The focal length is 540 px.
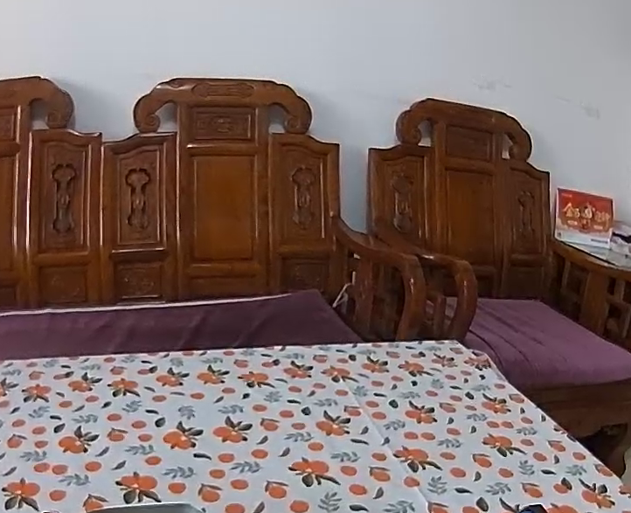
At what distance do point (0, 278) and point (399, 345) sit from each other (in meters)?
1.142

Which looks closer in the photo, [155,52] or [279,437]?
[279,437]

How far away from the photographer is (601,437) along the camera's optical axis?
136.0 centimetres

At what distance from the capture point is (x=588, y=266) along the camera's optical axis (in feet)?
5.328

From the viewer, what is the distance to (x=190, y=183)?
154.0cm

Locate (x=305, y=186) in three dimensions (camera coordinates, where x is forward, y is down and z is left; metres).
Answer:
(1.629, -0.214, 0.029)

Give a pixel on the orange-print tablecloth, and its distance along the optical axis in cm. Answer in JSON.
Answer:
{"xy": [383, 469], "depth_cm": 61.8}

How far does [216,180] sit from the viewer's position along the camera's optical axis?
155.9cm

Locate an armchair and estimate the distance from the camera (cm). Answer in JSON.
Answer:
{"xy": [540, 347], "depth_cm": 129.6}

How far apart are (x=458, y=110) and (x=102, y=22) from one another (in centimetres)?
116.7

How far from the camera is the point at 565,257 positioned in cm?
174.6

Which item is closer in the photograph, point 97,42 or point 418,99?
point 97,42

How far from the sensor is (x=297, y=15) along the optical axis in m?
1.590

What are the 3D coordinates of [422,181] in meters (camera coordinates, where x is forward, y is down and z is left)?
(1.735, -0.253, -0.348)

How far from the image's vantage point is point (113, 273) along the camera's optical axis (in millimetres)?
1471

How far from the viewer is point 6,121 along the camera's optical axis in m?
1.375

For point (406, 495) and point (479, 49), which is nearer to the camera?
point (406, 495)

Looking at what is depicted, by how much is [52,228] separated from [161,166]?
1.196 feet

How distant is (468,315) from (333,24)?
3.412ft
